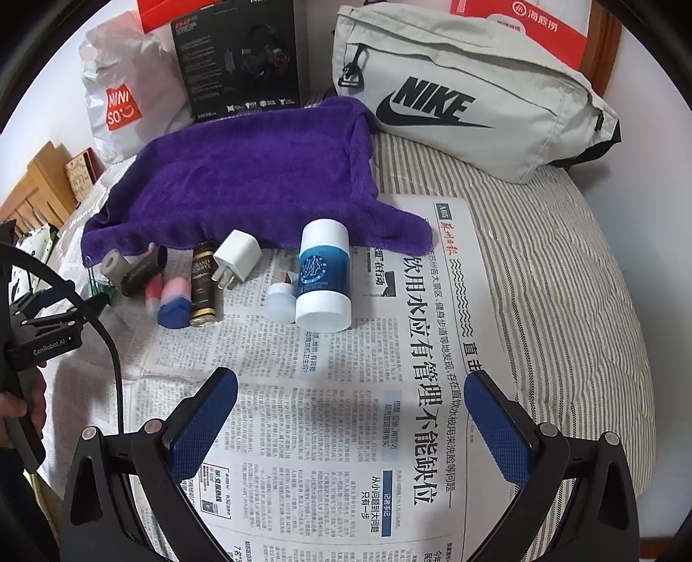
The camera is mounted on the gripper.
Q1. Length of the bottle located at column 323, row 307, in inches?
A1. ~3.2 inches

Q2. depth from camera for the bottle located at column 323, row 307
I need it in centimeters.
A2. ~15.8 centimeters

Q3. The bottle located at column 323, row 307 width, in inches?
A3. ~1.3 inches

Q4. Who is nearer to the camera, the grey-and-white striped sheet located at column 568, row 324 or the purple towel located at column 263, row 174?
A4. The grey-and-white striped sheet

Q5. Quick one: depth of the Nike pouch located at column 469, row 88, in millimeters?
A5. ~208 millimeters

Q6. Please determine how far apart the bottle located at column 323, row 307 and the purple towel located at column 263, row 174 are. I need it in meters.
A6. ~0.192 meters

